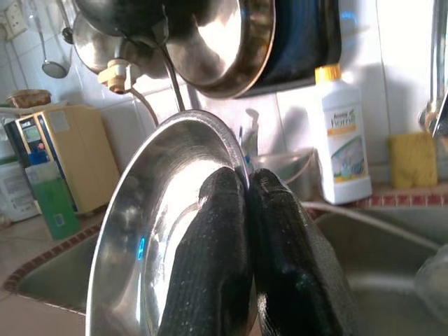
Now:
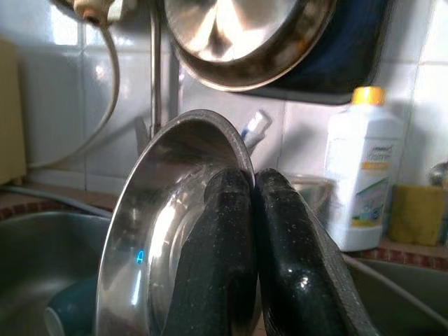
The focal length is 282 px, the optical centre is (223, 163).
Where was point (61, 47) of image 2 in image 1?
[122, 101]
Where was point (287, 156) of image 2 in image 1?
[289, 136]
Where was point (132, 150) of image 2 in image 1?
hidden
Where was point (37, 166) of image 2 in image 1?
hidden
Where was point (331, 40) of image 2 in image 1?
[285, 39]
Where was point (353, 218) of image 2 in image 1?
[335, 176]
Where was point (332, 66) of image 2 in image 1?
[293, 58]
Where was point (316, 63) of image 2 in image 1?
[280, 60]
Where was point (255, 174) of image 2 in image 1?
on the gripper
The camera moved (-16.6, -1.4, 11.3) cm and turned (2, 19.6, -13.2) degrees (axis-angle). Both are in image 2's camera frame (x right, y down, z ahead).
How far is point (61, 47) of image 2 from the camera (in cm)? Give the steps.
Same point in image 1: (122, 101)
Lens distortion: small
With the camera's turn undone = (122, 101) rotated by (-2, -19.6, 13.2) degrees = (16, 62)
Shift in x = 16 - 61 = -45 px
Pixels from centre = 16 - 223 = -207 px
Depth = (focal length × move right - pixels from centre × move ahead) / shift = (282 × (-16.6) - (-207) × 11.3) / (-45) = (-4681.2 - (-2339.1)) / (-45) = -2342.1 / (-45) = 52.0 cm
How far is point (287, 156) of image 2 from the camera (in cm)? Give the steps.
Same point in image 1: (289, 136)
Lens distortion: small
With the camera's turn undone = (289, 136) rotated by (-2, -19.6, 13.2) degrees = (195, 151)
Shift in x = 195 - 287 = -92 px
Pixels from centre = 195 - 223 = -28 px
Depth = (focal length × move right - pixels from centre × move ahead) / shift = (282 × (-16.6) - (-28) × 11.3) / (-92) = (-4681.2 - (-316.4)) / (-92) = -4364.8 / (-92) = 47.4 cm
